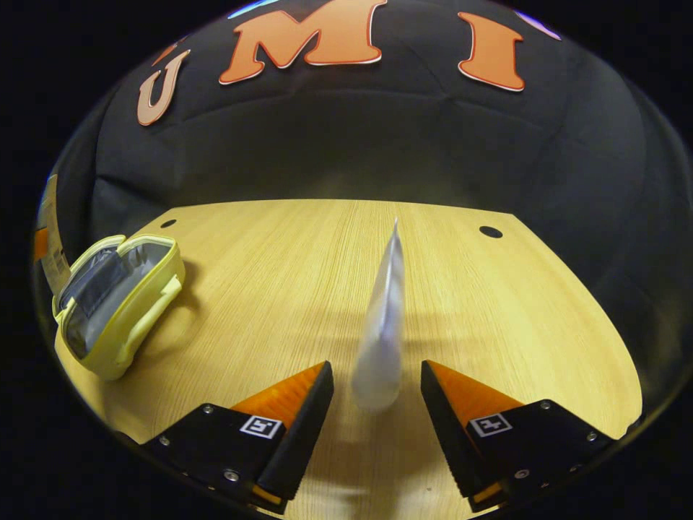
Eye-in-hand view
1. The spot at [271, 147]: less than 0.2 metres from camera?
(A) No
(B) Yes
A
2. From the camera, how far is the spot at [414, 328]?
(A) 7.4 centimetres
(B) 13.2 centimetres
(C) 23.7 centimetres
C
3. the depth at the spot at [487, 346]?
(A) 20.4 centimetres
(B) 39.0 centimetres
A
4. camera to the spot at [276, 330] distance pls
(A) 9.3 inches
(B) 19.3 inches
A
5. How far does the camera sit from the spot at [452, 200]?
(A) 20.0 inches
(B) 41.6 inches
A
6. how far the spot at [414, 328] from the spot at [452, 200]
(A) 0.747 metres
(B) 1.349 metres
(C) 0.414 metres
C
